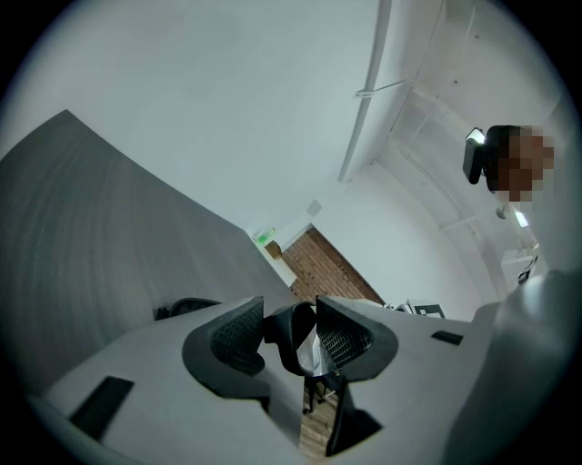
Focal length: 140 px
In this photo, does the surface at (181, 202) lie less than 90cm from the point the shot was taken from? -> yes
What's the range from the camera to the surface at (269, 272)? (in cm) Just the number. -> 95
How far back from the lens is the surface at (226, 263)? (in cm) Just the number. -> 50
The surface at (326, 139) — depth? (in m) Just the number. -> 0.93
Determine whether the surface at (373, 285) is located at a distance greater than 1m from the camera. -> yes
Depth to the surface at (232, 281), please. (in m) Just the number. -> 0.44
